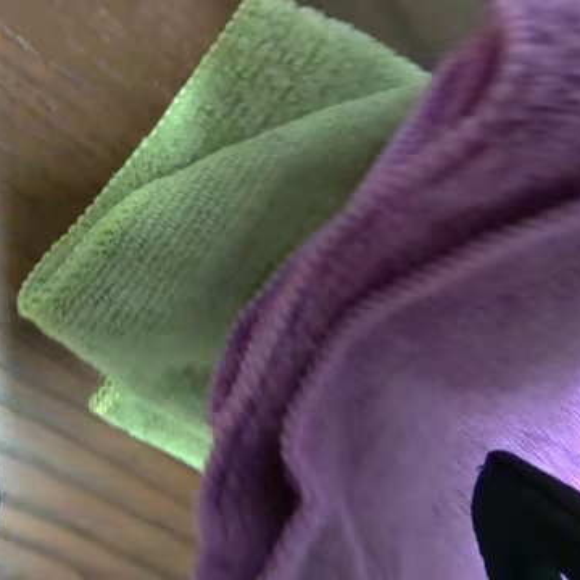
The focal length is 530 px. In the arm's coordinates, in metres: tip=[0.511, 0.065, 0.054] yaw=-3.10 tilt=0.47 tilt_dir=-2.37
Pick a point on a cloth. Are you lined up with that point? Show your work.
Cloth: pixel (248, 166)
Going straight down, the gripper lands at: (180, 418)
Error right in the picture ≈ 0.014 m
Error up in the picture ≈ 0.057 m
Picture right, in the arm's axes = (cos(yaw), sin(yaw)) = (cos(-3.10), sin(-3.10)) = (-0.999, -0.042)
Picture up, in the arm's axes = (-sin(yaw), cos(yaw)) = (0.042, -0.999)
Move = error right · picture right + error up · picture up = 0.014 · (-0.999, -0.042) + 0.057 · (0.042, -0.999) = (-0.012, -0.058) m
Goal = tip + move = (0.511, 0.065) + (-0.012, -0.058) = (0.499, 0.007) m
Length of the move = √((-0.012)² + (-0.058)²) = 0.059 m
Lined up (within 0.02 m)? 0.059 ≥ 0.02, so no
